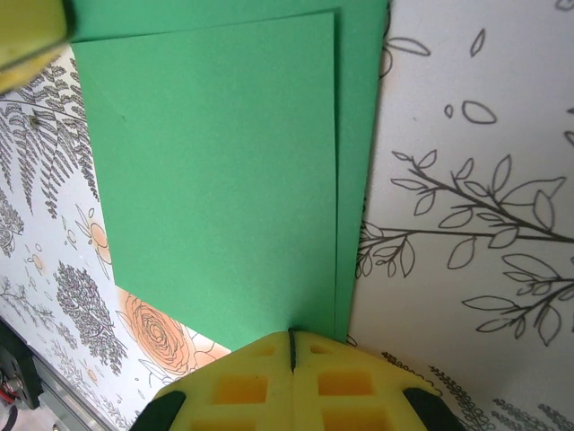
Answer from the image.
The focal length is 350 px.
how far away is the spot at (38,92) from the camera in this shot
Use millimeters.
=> 123 millimeters
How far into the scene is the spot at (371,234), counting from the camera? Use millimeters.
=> 70 millimeters
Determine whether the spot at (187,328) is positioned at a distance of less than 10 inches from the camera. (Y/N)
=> Y
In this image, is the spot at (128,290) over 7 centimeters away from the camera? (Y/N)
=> Y
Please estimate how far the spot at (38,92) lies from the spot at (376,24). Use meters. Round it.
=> 0.12 meters
